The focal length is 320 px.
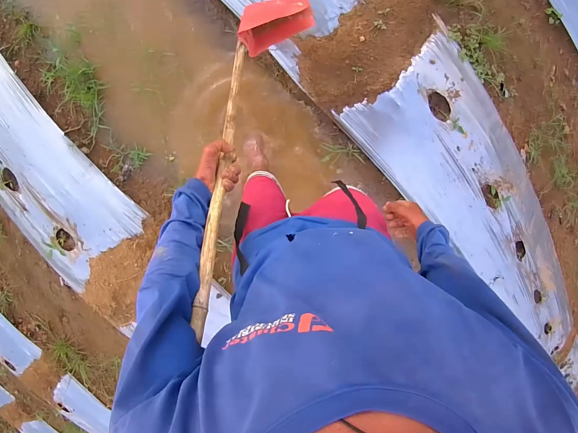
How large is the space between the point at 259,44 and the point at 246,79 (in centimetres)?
25.5

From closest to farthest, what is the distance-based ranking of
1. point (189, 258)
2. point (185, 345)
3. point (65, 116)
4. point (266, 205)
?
point (185, 345), point (189, 258), point (266, 205), point (65, 116)

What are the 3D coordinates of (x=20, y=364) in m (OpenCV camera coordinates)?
(-1.684, 0.989, 1.360)

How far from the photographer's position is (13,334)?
4.267 ft

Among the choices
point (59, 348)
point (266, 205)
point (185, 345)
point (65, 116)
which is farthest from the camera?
point (59, 348)

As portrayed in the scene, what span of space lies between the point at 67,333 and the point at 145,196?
44.62 inches

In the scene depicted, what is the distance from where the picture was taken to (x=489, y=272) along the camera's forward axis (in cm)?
131.5

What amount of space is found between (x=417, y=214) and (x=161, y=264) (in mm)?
497

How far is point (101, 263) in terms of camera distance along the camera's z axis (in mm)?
1133

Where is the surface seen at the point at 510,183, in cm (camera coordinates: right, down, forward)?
(97.0, -12.9, 115.6)

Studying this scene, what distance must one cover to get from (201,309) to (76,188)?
0.967 meters

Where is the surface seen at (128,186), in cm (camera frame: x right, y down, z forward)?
(-64.8, -11.9, 119.1)

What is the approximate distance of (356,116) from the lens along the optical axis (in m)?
1.105

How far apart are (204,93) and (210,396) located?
1115 millimetres

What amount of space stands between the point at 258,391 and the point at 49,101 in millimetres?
1407

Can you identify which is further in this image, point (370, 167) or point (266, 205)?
point (370, 167)

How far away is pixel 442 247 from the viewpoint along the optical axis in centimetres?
54.4

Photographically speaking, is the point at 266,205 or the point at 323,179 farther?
the point at 323,179

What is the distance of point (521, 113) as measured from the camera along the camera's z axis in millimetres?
1229

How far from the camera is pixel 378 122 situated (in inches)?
43.13

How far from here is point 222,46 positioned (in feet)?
3.569

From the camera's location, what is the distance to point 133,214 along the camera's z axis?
1186 millimetres

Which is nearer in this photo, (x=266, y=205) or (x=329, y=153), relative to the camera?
(x=266, y=205)
